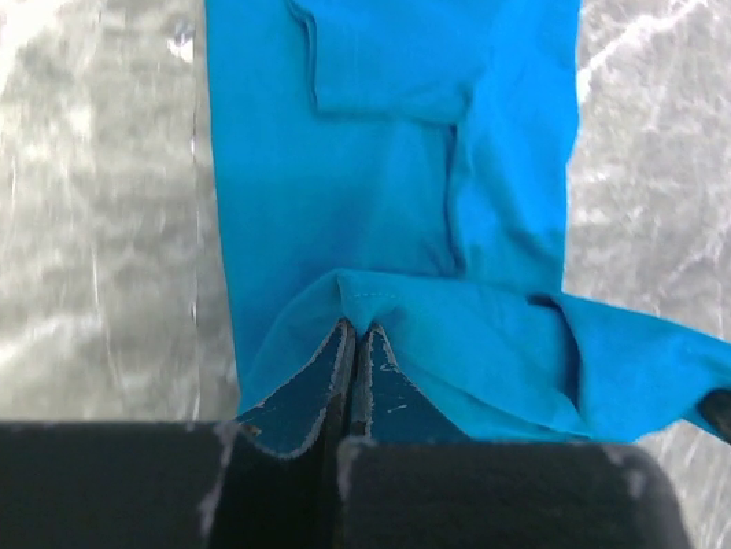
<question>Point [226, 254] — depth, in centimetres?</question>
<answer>approximately 22.0 cm</answer>
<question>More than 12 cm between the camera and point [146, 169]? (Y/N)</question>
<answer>Y</answer>
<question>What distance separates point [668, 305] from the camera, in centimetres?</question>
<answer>approximately 40.3 cm</answer>
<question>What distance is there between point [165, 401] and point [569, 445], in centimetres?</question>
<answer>approximately 21.5 cm</answer>
